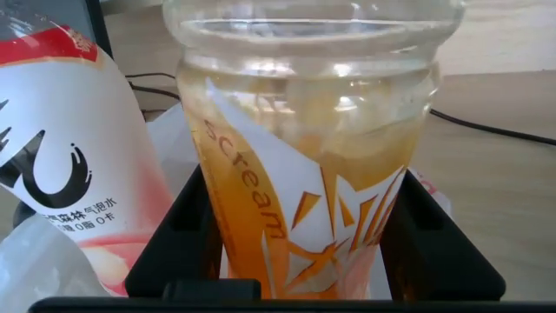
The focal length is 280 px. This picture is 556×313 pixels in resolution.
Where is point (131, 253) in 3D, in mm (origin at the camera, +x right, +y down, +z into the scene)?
(-75, 49, 144)

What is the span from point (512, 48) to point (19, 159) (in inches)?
16.01

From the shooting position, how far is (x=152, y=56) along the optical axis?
0.492 m

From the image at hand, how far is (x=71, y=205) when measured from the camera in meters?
0.121

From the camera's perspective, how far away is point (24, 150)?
0.104m

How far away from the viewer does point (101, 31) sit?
250 mm

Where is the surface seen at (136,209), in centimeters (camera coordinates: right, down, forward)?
(-7.0, 2.6, 14.0)

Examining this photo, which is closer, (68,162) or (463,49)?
(68,162)

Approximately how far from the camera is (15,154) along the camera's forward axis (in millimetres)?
104

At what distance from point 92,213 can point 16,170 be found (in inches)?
1.27

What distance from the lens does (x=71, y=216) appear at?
0.405 feet

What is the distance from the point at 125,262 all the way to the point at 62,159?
62 mm

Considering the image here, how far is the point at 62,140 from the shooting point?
110 mm

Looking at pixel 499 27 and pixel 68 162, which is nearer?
pixel 68 162

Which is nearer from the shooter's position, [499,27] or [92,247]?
[92,247]

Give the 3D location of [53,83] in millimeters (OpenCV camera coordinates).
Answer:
(-83, -28, 104)

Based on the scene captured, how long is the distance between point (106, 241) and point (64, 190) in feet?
0.109

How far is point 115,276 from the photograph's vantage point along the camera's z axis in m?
0.148

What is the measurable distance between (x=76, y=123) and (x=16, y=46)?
0.031m

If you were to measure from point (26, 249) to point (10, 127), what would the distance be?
0.123 m

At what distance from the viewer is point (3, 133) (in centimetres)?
9.9
